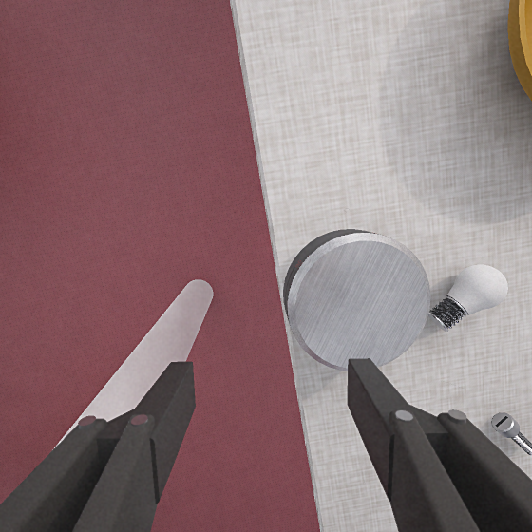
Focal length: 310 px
Q1. The can @ (355, 297) is on the left or the right of the end effector?
A1. right

Q2. Relative to the gripper, is the bulb @ (470, 295) on the left? (yes/no)
A2. no

Q3. Which way must you shift to be aligned with the bolt @ (510, 430): left or right?
A3. right

Q4. Report the horizontal and vertical correction that brings the gripper in line with point (465, 3). Give it in m.
A4. 0.114 metres to the right, then 0.193 metres up

Q5. Give the sideways, vertical and forward/back distances from the fingertips to point (492, 125). Give it in m.
A5. 0.140 metres to the right, then 0.126 metres up, then 0.086 metres forward

Q6. For point (531, 341), what's the left/right correction for the gripper? Give it in m.
A6. 0.190 metres to the right

